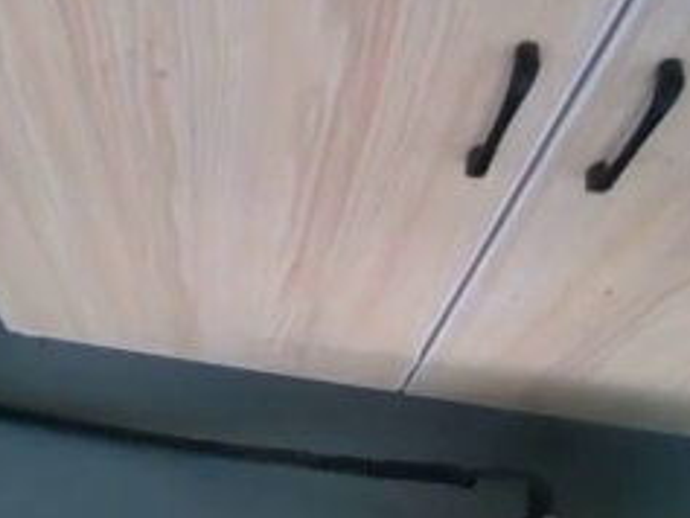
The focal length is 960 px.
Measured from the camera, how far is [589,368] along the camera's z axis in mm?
893

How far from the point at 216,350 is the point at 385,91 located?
507 mm

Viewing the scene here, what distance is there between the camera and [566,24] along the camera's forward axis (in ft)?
1.499

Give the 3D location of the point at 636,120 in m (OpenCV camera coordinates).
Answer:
(0.155, -0.075, 0.525)

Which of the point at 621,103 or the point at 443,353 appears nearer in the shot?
the point at 621,103

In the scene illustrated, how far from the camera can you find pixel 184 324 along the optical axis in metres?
0.907

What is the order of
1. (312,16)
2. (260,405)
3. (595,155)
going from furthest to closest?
(260,405), (595,155), (312,16)

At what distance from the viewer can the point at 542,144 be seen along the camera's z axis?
55.6 cm

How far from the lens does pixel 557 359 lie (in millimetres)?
877

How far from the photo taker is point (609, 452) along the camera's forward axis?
107.5cm

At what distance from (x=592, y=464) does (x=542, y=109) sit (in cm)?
64.0

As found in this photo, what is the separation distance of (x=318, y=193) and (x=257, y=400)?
1.511ft

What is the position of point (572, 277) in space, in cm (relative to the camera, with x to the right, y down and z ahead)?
(16.4, 1.3, 72.1)

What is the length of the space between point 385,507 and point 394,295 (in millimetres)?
331

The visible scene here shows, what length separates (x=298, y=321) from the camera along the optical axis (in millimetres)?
865

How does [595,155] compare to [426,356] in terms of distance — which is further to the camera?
[426,356]

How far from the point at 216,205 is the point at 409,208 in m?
0.135

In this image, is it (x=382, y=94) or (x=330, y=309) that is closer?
(x=382, y=94)

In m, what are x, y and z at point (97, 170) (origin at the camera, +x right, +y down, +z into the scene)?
(-0.166, -0.060, 0.642)

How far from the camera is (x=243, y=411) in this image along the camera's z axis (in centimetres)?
104.4

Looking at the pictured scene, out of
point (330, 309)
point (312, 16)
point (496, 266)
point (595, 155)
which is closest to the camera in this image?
point (312, 16)

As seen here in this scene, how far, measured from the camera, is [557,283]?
729 mm

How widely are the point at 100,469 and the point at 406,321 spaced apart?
1.270 feet
